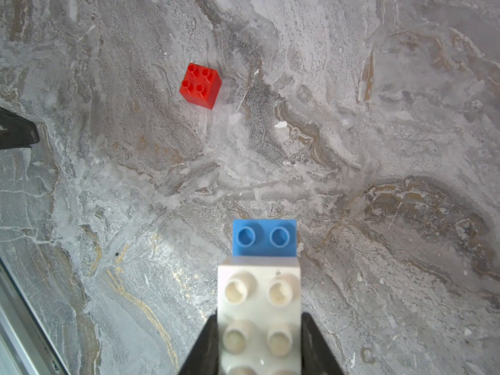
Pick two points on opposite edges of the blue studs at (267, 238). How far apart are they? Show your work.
Real size ≈ 2.9 cm
Opposite edges: (233, 238), (296, 238)
Size in pixels = 296 - 233 = 63 px
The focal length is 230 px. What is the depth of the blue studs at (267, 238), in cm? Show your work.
Distance from the camera = focal length × real size / size in pixels = 230 × 2.9 / 63 = 10.6 cm
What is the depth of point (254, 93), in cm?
24.4
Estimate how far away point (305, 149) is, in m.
0.231
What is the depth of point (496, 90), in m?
0.212
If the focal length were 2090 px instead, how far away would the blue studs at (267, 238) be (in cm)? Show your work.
Distance from the camera = focal length × real size / size in pixels = 2090 × 2.9 / 63 = 96.2 cm
